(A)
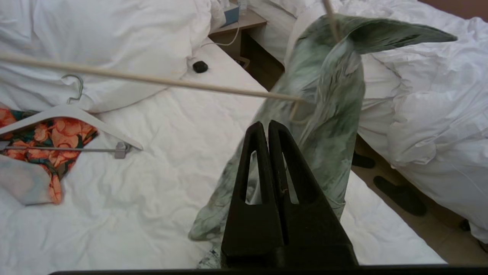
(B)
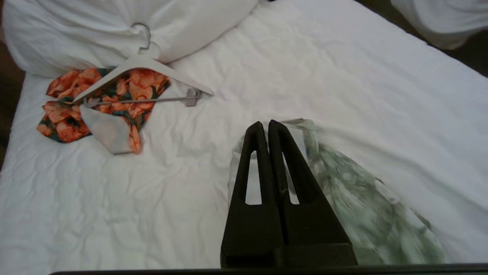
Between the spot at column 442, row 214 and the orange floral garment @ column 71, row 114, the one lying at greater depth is the orange floral garment @ column 71, row 114.
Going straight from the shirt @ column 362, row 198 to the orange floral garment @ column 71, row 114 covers 761 millimetres.
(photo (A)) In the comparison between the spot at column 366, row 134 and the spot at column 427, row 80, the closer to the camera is the spot at column 427, row 80.
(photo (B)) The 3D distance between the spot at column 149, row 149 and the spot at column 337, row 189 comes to 442 millimetres.
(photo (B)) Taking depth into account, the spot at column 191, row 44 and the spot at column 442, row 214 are 717 millimetres apart.
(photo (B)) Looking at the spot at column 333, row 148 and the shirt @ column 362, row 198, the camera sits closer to the shirt @ column 362, row 198.
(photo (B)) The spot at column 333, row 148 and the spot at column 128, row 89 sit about 590 millimetres from each other.
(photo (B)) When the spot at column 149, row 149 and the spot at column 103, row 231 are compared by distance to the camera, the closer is the spot at column 103, row 231.
